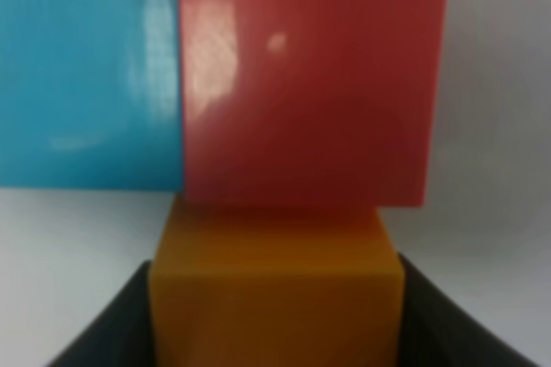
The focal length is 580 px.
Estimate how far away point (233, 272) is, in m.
0.109
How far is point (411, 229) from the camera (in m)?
0.151
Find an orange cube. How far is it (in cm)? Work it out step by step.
Position in the image: (277, 292)
Endpoints: (149, 283), (403, 283)
Size in pixels = 403 - 149 = 254 px
Actual size: about 4.8 cm
Depth = focal length * actual size / size in pixels = 580 * 4.8 / 254 = 11.0 cm
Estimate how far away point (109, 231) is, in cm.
15.9
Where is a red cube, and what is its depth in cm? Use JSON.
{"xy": [308, 80], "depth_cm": 10.3}
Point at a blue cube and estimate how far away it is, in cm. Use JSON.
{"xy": [53, 63], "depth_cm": 10.7}
